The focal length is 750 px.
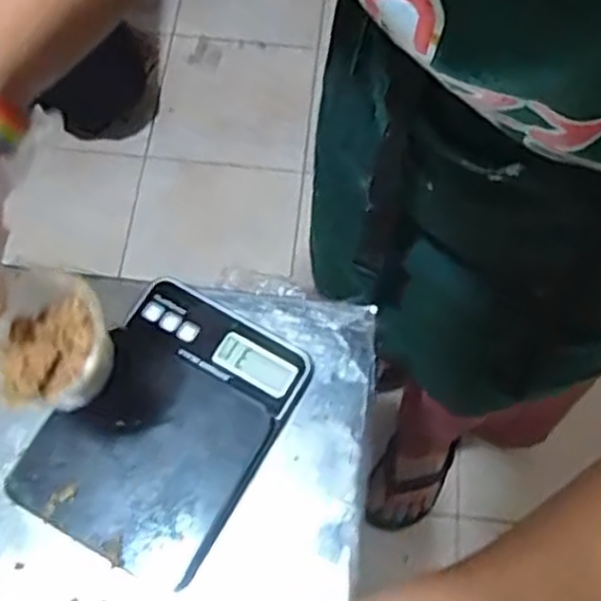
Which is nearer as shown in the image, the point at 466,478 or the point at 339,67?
the point at 339,67

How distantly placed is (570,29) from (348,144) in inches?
14.28

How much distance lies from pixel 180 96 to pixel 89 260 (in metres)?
0.379

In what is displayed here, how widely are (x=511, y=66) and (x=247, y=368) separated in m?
0.312

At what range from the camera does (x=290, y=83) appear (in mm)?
1547

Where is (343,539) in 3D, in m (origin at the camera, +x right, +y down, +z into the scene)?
(0.027, 0.151, 0.473)

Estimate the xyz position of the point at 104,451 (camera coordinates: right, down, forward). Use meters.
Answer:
(-0.124, 0.095, 0.473)

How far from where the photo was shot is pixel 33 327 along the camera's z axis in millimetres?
406

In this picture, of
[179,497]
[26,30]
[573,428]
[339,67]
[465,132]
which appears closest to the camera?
[26,30]

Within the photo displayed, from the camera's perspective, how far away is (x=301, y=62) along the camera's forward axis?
155.2 cm

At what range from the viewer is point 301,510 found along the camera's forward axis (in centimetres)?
48.6

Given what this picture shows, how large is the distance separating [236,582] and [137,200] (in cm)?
103.5

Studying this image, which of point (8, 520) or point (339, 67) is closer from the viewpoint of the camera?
point (8, 520)

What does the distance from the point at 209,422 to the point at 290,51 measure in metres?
1.214

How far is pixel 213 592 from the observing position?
471mm

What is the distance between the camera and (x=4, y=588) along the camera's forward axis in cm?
47.2

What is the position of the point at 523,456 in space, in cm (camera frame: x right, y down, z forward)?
(36.0, 25.2, 121.2)

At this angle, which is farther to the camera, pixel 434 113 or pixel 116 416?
pixel 116 416

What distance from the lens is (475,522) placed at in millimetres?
1190

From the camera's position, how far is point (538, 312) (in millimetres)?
535

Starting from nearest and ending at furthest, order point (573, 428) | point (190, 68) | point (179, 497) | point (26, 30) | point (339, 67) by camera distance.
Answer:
point (26, 30), point (179, 497), point (339, 67), point (573, 428), point (190, 68)

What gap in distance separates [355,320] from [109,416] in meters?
0.179

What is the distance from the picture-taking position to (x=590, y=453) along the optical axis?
3.905 ft
